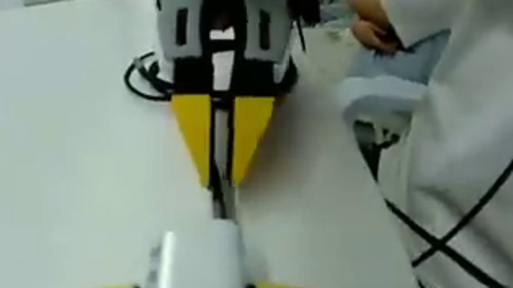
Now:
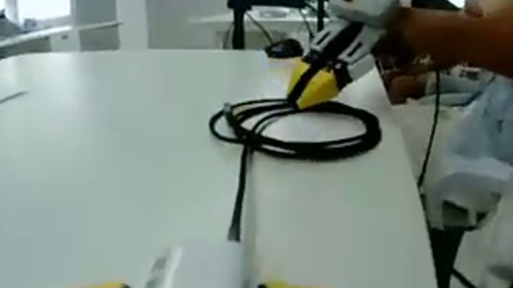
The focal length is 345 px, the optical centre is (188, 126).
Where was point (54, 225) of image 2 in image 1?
[4, 237]
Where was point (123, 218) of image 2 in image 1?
[72, 211]
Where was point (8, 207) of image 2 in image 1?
out of view
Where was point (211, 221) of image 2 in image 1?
[164, 194]
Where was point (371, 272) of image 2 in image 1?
[333, 216]
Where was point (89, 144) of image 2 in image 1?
[2, 130]
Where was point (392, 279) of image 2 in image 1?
[354, 219]
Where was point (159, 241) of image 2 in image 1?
[120, 228]
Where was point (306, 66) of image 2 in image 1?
moved
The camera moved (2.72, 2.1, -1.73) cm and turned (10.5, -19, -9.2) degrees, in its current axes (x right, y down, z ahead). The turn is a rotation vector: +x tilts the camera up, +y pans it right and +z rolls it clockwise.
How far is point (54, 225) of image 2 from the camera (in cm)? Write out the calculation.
In image 1: (4, 237)
Lens distortion: too large to triangulate
Estimated depth ≈ 20.6 cm
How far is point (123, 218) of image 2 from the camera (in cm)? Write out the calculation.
In image 1: (72, 211)
Lens distortion: too large to triangulate
Estimated depth ≈ 21.3 cm
